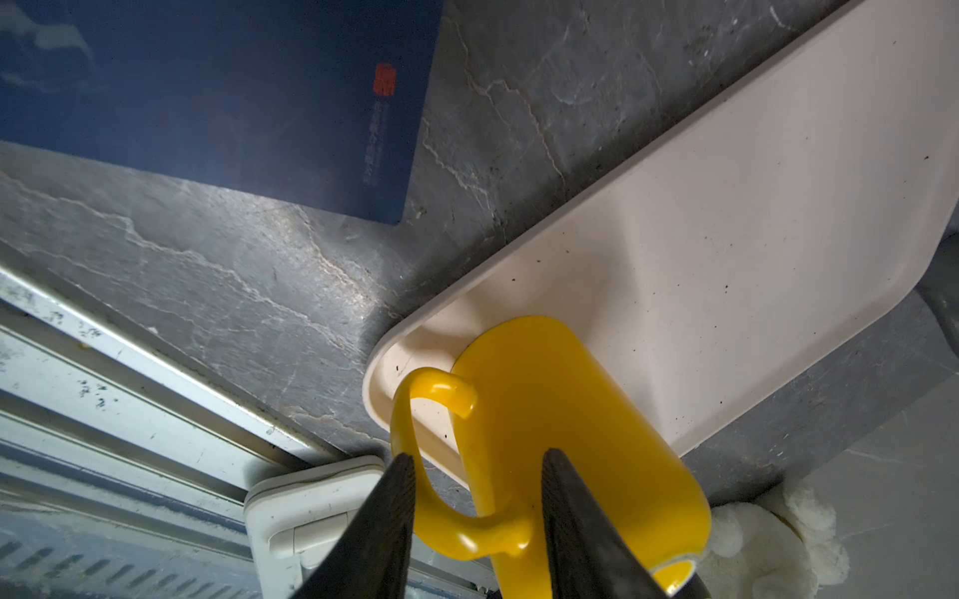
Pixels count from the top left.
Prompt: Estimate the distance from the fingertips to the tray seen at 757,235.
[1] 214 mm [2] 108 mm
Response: 1

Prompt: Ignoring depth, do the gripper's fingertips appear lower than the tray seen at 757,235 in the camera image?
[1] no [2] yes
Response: 2

